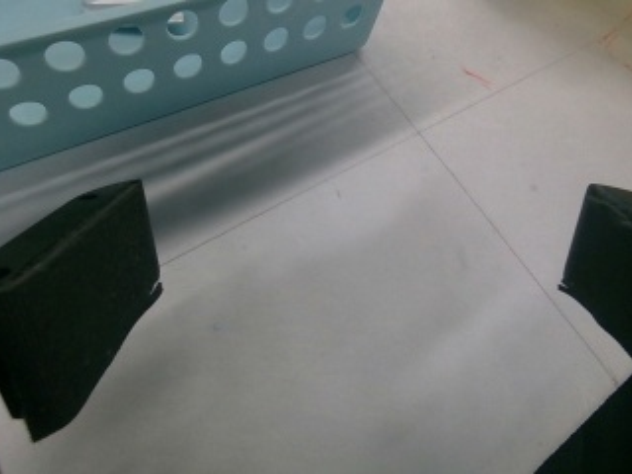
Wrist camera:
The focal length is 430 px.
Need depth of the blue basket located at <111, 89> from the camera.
About 12.5 cm.
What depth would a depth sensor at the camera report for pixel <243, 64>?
About 14.5 cm.
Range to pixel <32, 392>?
About 6.0 cm.
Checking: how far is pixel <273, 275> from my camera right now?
About 13.3 cm.
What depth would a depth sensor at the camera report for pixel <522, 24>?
About 19.6 cm.
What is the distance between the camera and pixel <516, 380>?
About 13.0 cm.
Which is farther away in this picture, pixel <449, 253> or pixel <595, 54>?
Pixel <595, 54>.
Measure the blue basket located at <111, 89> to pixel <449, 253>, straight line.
About 11.6 cm.
